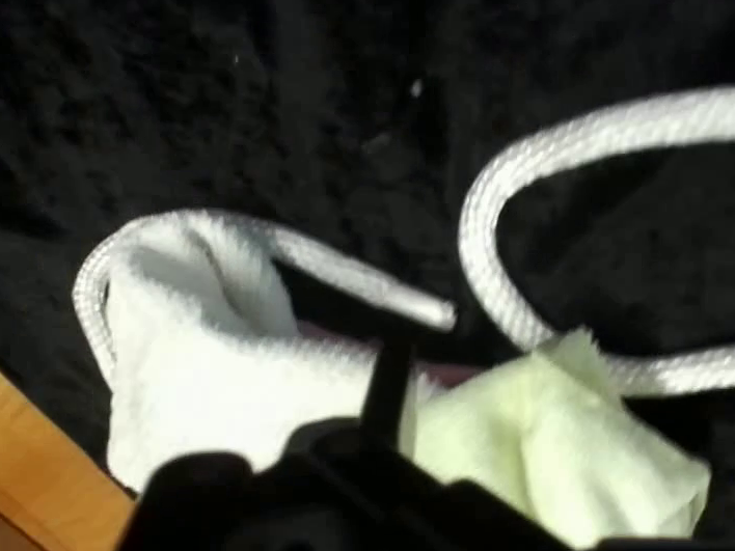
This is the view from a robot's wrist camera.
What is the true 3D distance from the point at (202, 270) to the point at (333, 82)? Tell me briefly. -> Somewhere around 8.4 cm.
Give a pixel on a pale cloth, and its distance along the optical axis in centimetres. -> (560, 447), 24.2 cm
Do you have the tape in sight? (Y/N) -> N
